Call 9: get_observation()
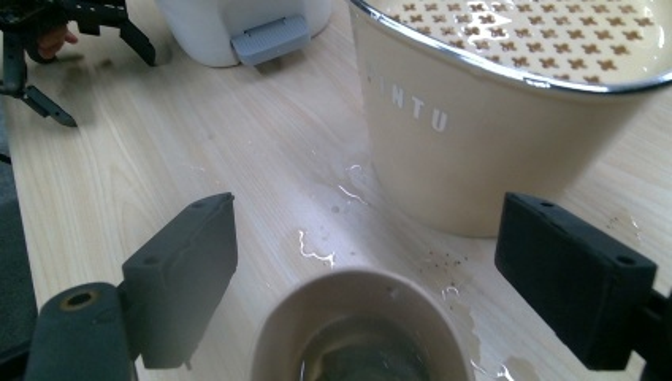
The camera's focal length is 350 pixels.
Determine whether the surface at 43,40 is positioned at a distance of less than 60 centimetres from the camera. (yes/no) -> yes
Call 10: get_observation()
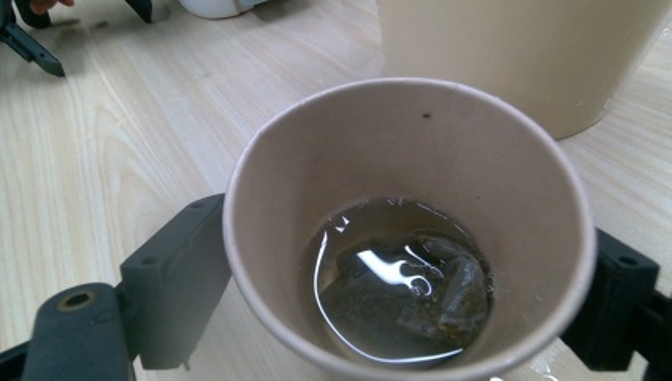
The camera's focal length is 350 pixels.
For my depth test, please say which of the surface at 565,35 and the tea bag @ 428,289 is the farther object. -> the surface at 565,35
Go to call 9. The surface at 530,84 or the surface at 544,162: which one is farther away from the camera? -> the surface at 544,162
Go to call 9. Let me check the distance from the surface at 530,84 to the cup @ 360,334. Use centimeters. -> approx. 12.4 centimetres
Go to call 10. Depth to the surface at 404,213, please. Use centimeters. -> approx. 10.7 centimetres
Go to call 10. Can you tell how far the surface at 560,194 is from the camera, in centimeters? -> approx. 7.1 centimetres
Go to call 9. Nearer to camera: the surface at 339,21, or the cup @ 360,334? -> the cup @ 360,334
